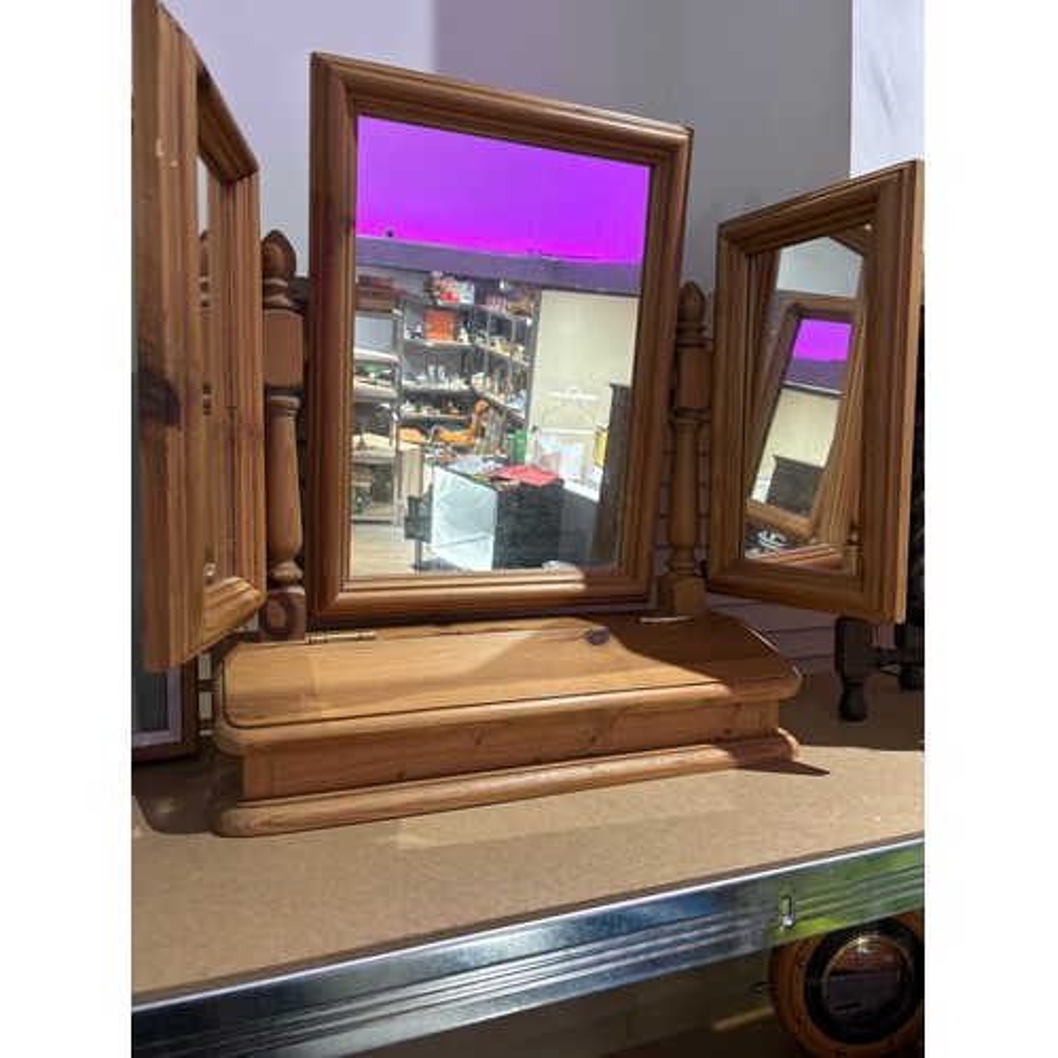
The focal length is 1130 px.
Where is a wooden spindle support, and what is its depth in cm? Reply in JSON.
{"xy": [282, 443], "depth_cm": 98.6}
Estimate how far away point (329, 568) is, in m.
1.014
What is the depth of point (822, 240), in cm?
109.6
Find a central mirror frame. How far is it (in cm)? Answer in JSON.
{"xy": [339, 307], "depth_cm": 97.9}
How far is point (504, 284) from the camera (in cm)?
104.6
